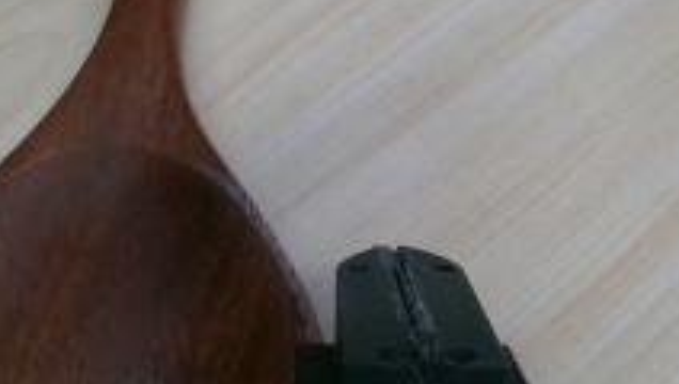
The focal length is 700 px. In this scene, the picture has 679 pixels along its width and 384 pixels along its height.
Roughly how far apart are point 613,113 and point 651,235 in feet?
0.087

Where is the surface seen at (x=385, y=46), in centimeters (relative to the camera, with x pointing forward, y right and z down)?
(14.7, 0.9, -3.0)

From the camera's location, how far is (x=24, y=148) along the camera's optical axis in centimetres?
10.9

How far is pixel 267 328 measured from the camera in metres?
0.095

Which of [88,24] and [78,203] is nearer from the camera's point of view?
[78,203]

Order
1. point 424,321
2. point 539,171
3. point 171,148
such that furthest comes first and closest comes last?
point 539,171
point 171,148
point 424,321

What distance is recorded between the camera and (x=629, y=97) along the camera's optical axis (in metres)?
0.143

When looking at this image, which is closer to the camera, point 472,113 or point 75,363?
point 75,363

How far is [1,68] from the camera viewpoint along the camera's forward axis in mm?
141

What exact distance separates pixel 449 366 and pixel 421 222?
0.056 metres

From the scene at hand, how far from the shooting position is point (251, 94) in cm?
14.0

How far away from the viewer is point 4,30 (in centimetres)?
14.5

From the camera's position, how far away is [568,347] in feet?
0.391

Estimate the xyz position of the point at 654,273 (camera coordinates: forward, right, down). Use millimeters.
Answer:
(126, 58, 15)

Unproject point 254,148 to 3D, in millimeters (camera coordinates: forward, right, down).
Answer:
(135, -16, -8)

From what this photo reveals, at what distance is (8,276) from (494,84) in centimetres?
9.7

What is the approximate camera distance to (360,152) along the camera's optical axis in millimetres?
135

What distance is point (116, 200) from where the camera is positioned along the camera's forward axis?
0.103 m

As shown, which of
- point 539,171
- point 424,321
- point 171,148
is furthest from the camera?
point 539,171

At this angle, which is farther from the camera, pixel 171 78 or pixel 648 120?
pixel 648 120

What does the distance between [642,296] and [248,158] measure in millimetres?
77

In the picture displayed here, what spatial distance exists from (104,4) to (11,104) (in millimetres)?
29
